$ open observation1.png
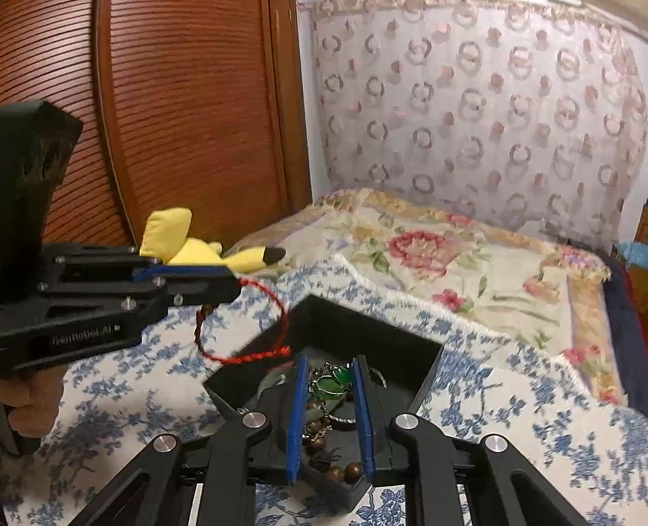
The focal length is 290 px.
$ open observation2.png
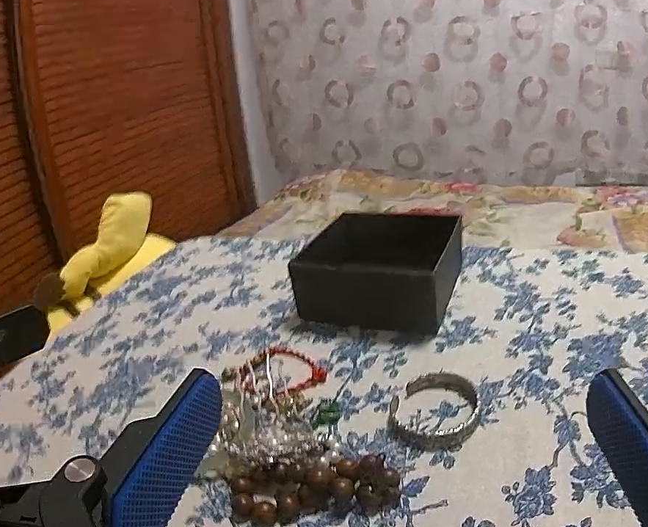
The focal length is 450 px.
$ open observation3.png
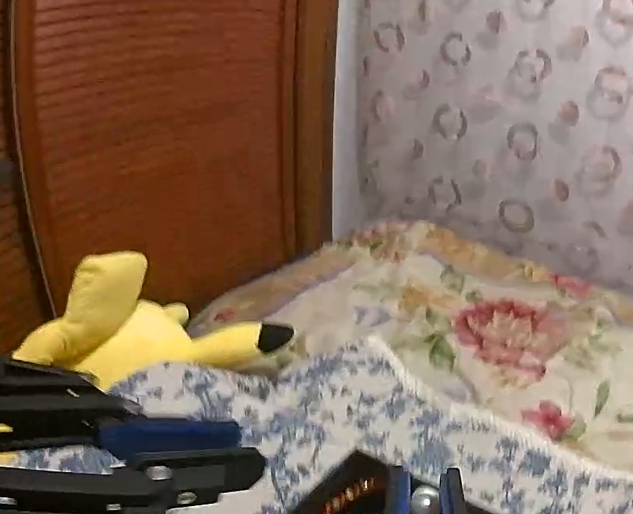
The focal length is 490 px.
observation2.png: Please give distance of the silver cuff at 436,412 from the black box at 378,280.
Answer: 115 mm
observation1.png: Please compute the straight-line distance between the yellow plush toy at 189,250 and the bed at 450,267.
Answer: 763 mm
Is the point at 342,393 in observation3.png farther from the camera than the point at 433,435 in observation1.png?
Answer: yes
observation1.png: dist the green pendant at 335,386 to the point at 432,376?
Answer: 74 mm
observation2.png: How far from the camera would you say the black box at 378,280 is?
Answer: 349 mm
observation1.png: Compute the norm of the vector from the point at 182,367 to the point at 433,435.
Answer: 271 mm
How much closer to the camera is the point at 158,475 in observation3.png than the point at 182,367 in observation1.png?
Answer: 126 mm
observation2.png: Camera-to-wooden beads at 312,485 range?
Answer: 221 mm
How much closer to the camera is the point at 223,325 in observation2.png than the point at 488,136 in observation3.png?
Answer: 1472 mm
